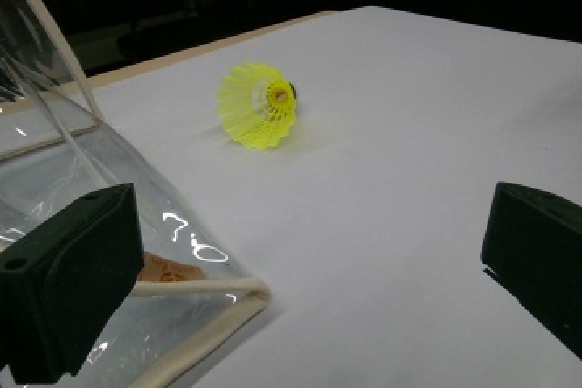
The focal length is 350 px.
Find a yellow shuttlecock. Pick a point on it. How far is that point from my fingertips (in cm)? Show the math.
Where the fingertips would meet: pixel (319, 200), depth ≈ 11.2 cm
Yellow shuttlecock: pixel (256, 96), depth ≈ 28.2 cm
Forward = object depth - fingertip depth = 28.2 - 11.2 = 17.0 cm
Right of the fingertips ≈ -3.5 cm
Down from the fingertips ≈ -8.1 cm
Distance = sqrt(forward^2 + right^2 + down^2) = sqrt(17.0^2 + (-3.5)^2 + (-8.1)^2) = 19.2 cm
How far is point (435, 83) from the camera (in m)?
0.364
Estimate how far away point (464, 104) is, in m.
0.328
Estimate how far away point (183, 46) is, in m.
1.155
